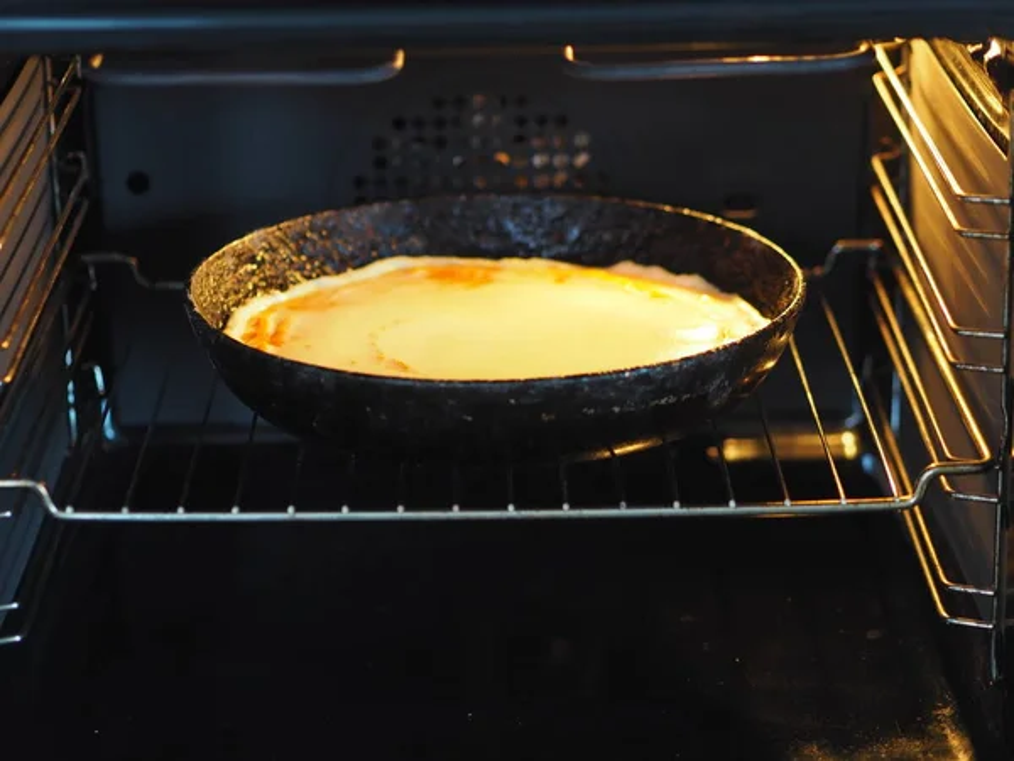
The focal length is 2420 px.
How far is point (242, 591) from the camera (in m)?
1.212
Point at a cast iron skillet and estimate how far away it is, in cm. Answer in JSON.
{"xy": [496, 403], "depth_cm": 102.2}
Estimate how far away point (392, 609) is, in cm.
119.3
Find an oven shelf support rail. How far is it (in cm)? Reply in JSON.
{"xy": [942, 335], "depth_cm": 114.0}
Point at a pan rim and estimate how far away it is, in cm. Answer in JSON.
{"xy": [521, 381], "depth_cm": 101.8}
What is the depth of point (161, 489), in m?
1.298
